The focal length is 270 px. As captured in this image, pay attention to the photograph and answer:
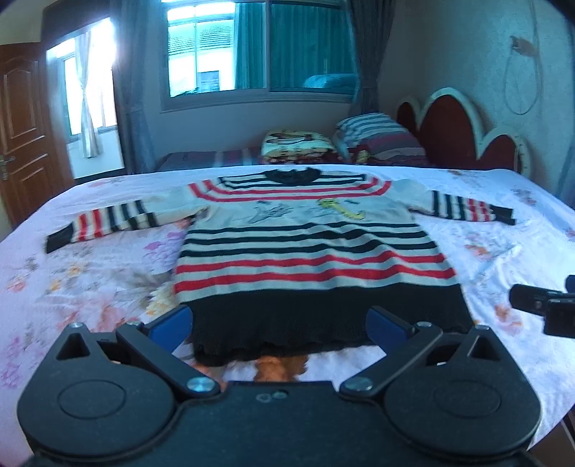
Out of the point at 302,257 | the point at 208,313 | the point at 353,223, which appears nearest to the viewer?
the point at 208,313

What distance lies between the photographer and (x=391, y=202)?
56.1cm

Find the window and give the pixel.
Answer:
(230, 54)

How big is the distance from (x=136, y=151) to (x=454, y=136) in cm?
228.7

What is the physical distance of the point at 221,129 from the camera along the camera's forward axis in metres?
1.932

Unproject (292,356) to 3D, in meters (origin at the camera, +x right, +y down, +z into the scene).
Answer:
(0.012, 0.117, 0.261)

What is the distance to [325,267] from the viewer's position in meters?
0.379

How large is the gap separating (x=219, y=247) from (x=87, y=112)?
3818 millimetres

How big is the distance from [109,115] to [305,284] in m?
3.836

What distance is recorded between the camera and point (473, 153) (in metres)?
1.241

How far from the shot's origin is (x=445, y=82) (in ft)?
4.501

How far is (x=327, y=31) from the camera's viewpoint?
2.361 m

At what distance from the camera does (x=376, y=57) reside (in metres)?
1.690

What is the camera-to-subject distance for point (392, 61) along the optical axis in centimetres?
172.1

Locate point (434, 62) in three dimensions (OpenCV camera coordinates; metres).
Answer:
(1.165, -1.382, 1.408)

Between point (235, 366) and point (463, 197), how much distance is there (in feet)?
2.293

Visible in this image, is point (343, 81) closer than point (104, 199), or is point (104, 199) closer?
point (104, 199)

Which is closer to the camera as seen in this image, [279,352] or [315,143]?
[279,352]
